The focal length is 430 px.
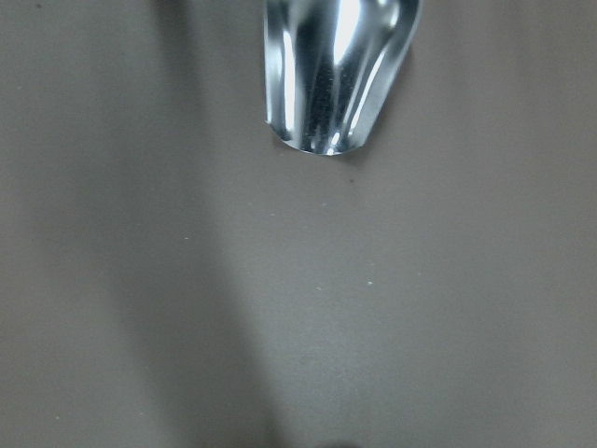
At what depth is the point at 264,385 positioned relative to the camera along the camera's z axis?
342 mm

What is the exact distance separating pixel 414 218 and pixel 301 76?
13.4 cm

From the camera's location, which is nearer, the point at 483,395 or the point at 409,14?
the point at 409,14

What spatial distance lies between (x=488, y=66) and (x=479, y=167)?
0.073m

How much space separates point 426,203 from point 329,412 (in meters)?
0.182

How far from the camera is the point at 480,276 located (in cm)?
33.4

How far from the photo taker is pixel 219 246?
326 mm

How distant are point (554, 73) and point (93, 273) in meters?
0.374

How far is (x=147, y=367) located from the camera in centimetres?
33.8

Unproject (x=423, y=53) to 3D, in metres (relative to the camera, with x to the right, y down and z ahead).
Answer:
(0.089, -0.122, 0.310)

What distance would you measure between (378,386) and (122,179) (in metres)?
0.254

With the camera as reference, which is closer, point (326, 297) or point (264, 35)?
point (264, 35)

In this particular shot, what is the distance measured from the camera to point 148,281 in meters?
0.329

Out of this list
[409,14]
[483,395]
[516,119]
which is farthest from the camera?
[483,395]

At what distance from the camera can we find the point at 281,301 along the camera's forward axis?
0.333m

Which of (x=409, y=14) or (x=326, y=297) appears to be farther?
(x=326, y=297)

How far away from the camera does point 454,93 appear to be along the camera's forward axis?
315 mm

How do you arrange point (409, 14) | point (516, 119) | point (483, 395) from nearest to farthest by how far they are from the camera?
1. point (409, 14)
2. point (516, 119)
3. point (483, 395)

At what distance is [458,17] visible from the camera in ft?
1.009

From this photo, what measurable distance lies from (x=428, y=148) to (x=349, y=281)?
4.56 inches

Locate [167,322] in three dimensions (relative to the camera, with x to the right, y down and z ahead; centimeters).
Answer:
(-10.2, 7.7, 33.3)

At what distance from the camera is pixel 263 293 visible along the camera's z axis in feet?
1.089

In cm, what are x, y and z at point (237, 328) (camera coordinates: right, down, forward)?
(-4.8, 8.2, 33.5)
